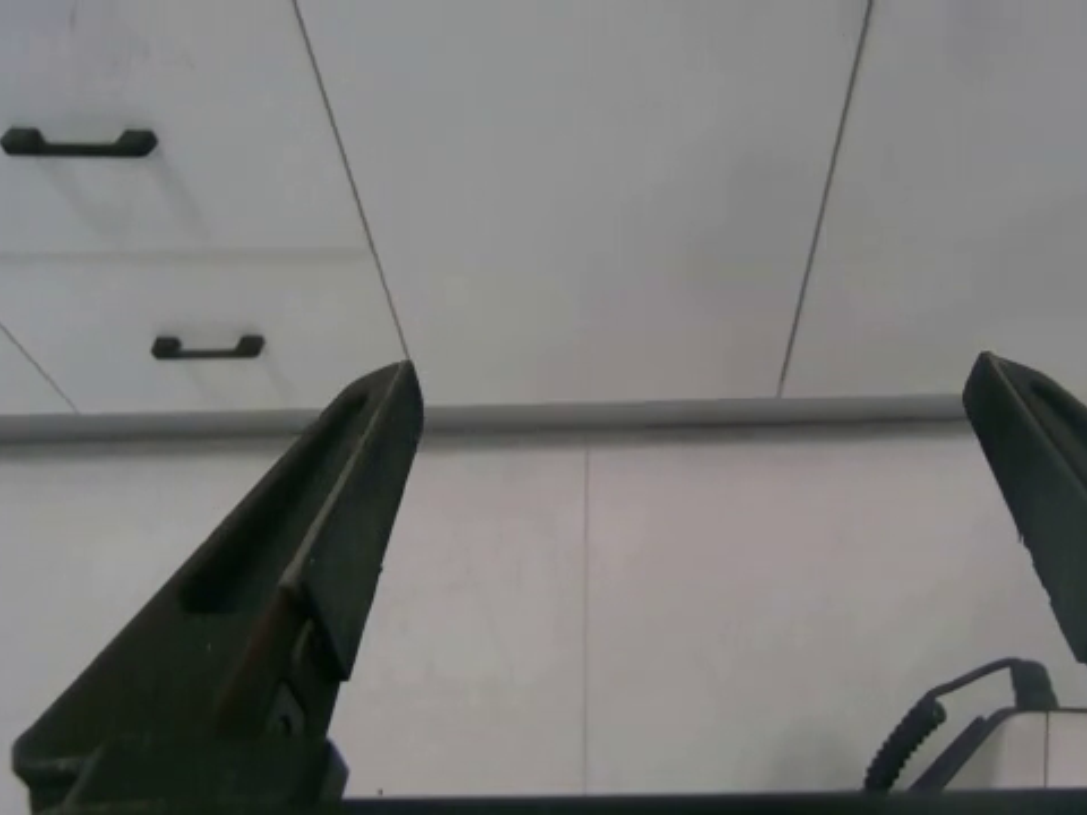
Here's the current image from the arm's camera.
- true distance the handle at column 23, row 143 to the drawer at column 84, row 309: 179 millimeters.
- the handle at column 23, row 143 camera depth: 522 millimeters.
